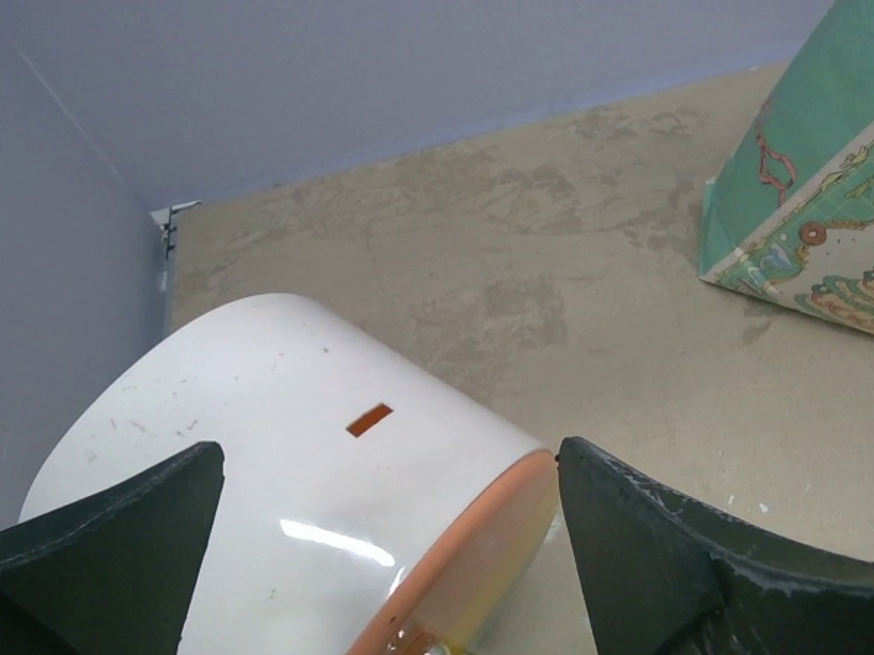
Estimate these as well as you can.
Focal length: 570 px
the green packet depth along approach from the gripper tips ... 26.8 centimetres
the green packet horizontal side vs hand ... right
